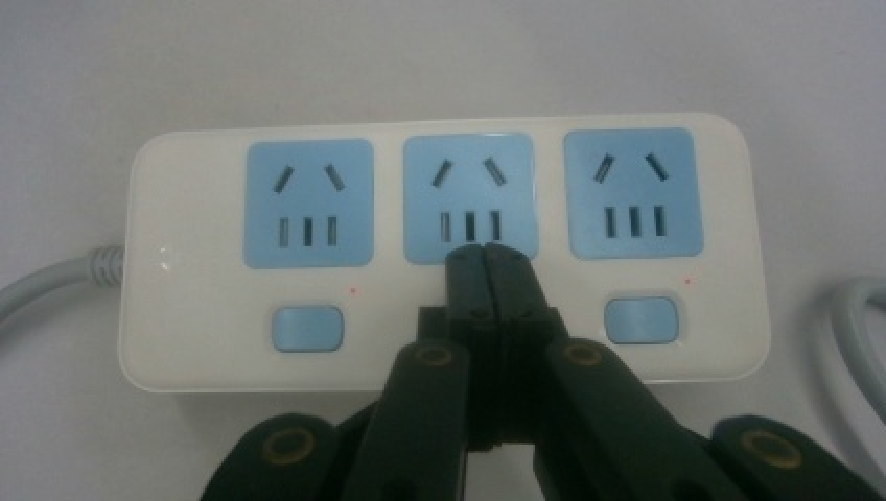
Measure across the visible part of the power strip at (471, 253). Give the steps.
Physical size ≈ 16.2 cm
Edges: (125, 264), (758, 244)
Size in the image = sqrt((758 - 125)^2 + (264 - 244)^2) = 633 px
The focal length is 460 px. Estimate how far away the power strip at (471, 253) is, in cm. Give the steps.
Depth = focal length * physical size / size in the image = 460 * 16.2 / 633 = 11.8 cm
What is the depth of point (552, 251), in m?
0.114
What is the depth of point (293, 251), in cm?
11.6
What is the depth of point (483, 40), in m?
0.156
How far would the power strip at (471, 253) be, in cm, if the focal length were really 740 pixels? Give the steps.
Depth = focal length * physical size / size in the image = 740 * 16.2 / 633 = 18.9 cm
